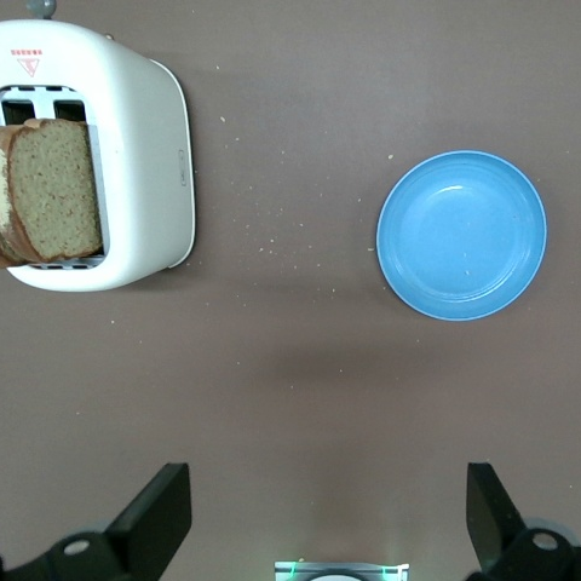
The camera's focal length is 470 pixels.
Input: For a person standing where the camera is and facing the same way, which hand, right or left, is nearer to the blue plate at x=461, y=226?
Output: right
Input: Bucketing x into two bins where bin 0 is the left half, which does the toaster fall in, column 1 or column 0?
Output: column 0
Input: Measuring the toaster's sideways offset from the gripper along the camera's right-to-left axis, is it negative or positive?
Output: positive
